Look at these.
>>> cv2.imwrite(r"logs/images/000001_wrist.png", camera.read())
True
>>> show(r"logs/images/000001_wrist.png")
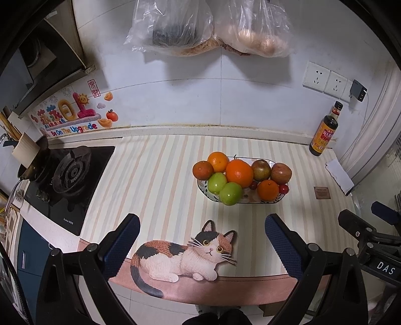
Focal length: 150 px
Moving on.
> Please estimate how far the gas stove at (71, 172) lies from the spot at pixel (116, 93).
approx. 387 mm
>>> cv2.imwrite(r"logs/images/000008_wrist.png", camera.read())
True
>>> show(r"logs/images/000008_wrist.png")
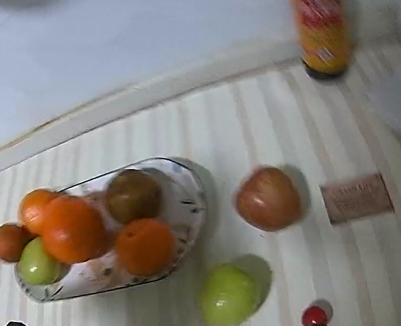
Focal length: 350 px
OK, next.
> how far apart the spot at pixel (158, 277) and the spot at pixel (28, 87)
approx. 335 mm
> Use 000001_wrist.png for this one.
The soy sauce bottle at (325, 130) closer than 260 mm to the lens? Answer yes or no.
no
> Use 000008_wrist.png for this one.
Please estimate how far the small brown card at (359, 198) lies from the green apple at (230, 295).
approx. 175 mm
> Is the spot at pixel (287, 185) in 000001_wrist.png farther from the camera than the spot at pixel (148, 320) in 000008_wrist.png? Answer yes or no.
yes
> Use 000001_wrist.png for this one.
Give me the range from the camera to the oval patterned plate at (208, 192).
approx. 418 mm
